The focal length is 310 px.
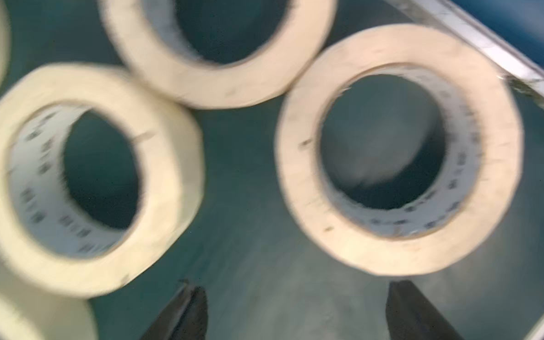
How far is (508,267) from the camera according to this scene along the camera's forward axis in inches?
7.54

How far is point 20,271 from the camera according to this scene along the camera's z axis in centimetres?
18.7

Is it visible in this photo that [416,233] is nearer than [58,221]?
Yes

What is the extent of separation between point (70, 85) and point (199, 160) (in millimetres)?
78

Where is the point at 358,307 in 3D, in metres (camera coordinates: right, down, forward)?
(0.057, 0.082, 0.207)

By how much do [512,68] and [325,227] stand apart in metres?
0.181

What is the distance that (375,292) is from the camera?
204 mm

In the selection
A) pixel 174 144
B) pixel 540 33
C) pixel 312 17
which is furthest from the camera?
pixel 540 33

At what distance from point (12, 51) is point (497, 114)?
0.967 feet

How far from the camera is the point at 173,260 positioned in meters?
0.217

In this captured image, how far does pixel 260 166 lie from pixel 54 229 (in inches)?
5.09

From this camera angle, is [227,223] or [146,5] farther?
[227,223]

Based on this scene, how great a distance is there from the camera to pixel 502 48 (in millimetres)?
207

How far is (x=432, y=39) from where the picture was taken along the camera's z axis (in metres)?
0.141

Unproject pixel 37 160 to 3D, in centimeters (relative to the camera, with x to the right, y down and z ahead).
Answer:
(-14.3, -0.6, 19.7)

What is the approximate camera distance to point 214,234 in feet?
0.692

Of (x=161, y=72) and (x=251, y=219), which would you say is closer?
(x=161, y=72)

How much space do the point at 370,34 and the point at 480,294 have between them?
16.7cm

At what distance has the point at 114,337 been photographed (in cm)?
23.2

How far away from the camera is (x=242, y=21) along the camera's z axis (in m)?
0.187

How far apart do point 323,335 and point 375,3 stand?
201 mm

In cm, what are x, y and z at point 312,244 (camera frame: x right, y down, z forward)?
(2.7, 4.4, 20.4)

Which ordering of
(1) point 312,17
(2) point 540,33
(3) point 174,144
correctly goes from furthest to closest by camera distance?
(2) point 540,33 > (3) point 174,144 > (1) point 312,17
